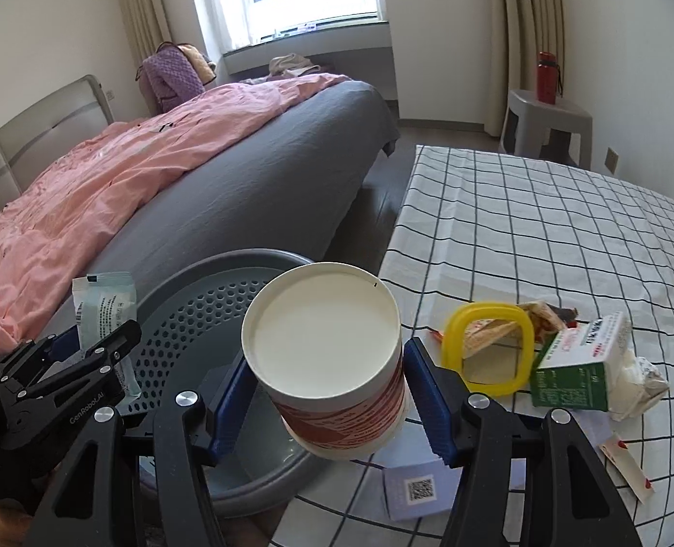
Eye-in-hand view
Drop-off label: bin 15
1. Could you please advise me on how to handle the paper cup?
Grip it gently around its sides so that it doesn't get crushed.
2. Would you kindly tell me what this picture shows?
A two-jawed black and blue gripper holds a paper cup in a bedroom, with a grey basket and a cluttered table below and a bed behind.
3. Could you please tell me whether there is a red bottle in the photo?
Yes, there is a red bottle in the background.
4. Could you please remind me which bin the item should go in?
Bin 15
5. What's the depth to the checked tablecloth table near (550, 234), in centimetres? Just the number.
29.3
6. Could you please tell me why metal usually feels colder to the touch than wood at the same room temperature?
Metal conducts heat away from your skin faster than wood does.
